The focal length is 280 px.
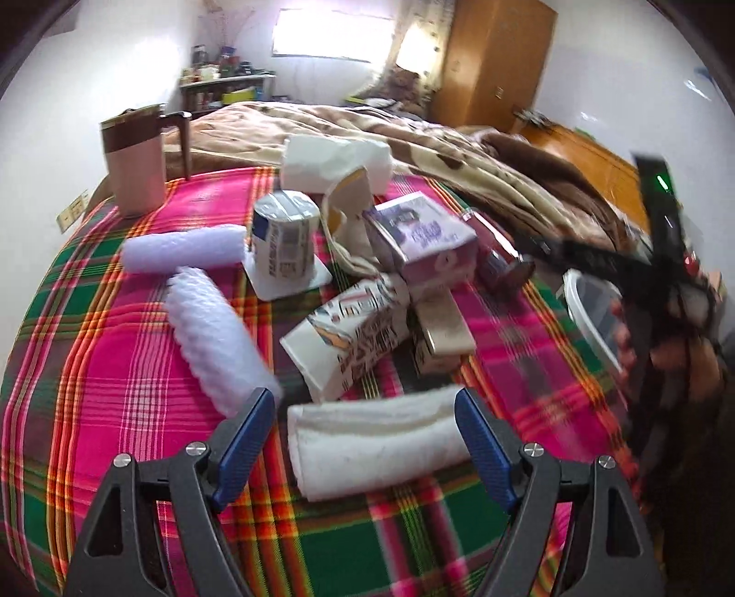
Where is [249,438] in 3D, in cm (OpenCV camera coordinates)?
(-3.9, 4.2, 8.5)

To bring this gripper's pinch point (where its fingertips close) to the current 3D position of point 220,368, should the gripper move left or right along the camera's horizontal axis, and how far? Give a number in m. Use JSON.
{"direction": "left", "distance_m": 0.070}

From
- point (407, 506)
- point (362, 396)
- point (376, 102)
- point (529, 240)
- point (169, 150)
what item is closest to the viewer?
point (407, 506)

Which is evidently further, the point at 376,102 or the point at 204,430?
the point at 376,102

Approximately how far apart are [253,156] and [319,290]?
48.1 cm

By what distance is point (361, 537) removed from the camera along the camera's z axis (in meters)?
0.10

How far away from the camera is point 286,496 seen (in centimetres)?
11.4

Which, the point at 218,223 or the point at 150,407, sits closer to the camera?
the point at 150,407

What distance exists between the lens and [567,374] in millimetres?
198

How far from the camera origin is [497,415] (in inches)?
6.41

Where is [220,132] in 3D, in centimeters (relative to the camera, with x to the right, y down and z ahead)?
(-39.2, -50.6, 58.0)

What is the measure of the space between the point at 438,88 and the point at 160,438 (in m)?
2.81

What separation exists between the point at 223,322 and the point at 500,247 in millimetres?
224

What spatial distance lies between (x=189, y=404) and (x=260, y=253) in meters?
0.11

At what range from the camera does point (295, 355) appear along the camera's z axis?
13.2 cm

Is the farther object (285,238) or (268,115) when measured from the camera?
(268,115)

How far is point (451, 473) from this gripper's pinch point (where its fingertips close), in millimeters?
71

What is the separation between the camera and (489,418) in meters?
0.09

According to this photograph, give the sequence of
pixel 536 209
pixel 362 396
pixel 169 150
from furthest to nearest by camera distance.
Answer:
pixel 536 209 > pixel 169 150 > pixel 362 396

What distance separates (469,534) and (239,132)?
3.017 ft

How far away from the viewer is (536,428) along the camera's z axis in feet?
0.52

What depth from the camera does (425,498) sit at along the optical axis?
0.12 metres

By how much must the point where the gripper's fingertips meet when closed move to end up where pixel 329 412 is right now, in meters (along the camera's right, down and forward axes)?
(-0.016, 0.010, -0.002)

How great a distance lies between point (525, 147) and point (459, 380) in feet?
4.11

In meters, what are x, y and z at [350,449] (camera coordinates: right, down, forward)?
(-0.006, 0.060, 0.118)

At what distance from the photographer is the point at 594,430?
15.9 centimetres

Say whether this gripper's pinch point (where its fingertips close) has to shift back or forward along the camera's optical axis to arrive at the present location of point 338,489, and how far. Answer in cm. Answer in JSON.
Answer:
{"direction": "back", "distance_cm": 2.0}
